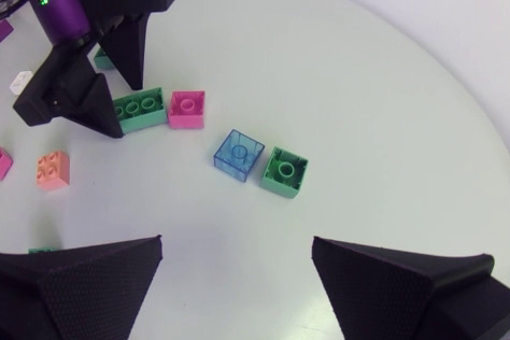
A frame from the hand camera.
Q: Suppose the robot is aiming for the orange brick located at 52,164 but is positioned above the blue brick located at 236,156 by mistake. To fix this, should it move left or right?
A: left
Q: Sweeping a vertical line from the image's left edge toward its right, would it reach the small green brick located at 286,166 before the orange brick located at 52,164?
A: no
